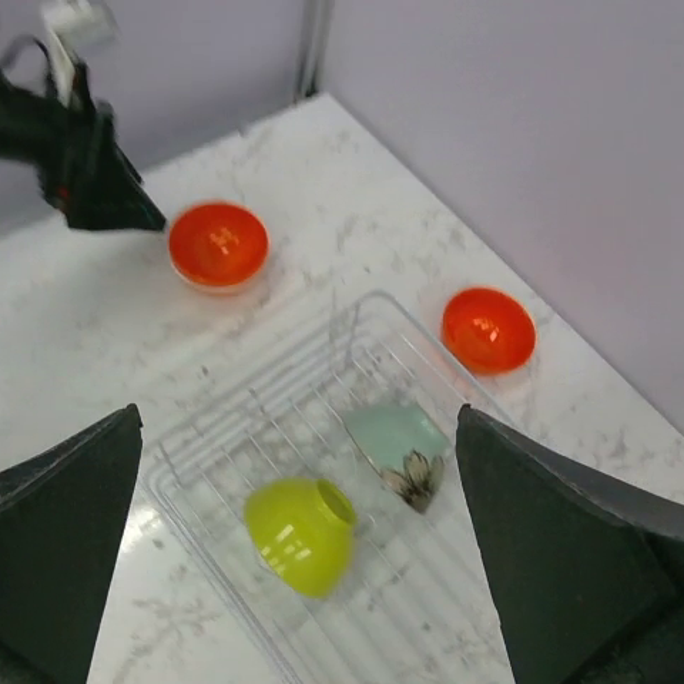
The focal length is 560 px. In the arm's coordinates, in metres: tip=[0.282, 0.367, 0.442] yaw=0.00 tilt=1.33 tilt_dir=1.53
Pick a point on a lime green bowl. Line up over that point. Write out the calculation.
Lime green bowl: pixel (301, 520)
Going straight down, the gripper lands at: (230, 564)
Error right in the picture: about 0.052 m
Error up in the picture: about 0.024 m
Picture right, in the arm's axes = (cos(yaw), sin(yaw)) = (cos(0.00), sin(0.00)) = (1.000, 0.000)
Picture up, in the arm's axes = (-sin(yaw), cos(yaw)) = (0.000, 1.000)
Move = error right * picture right + error up * picture up = 0.052 * (1.000, 0.000) + 0.024 * (0.000, 1.000) = (0.052, 0.024) m
New position = tip + move = (0.282, 0.367) + (0.052, 0.024) = (0.334, 0.391) m
Length of the move = sqrt(0.052^2 + 0.024^2) = 0.057 m
Lined up before moving (within 0.02 m)? 0.057 >= 0.02, so no
